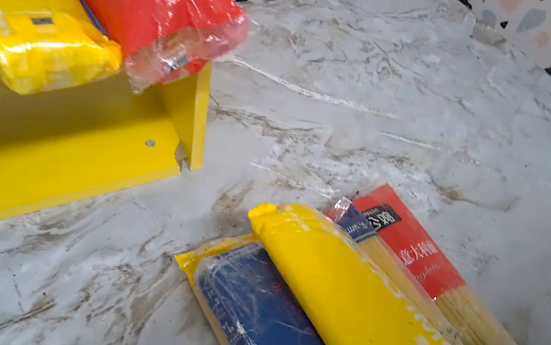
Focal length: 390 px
**For this image, determine the depth of pixel <321, 226>. (in cm) Just the number.**
27.5

**Is it pixel <112, 176> or pixel <412, 53> that's farther from the camera?**
pixel <412, 53>

**How far is pixel <547, 133> beyond pixel <33, 78> as seen from the camera, in cm? Just the number.**
35.7

**What's the distance from my viewpoint to pixel <408, 190>, in cm? Just the number.**
43.4

**In this image, is pixel <505, 72> over 90 centimeters away from the camera?**
no

**I'm wondering how far pixel <112, 176> is from pixel <412, 53>. (in cm) Just the number.**
44.7

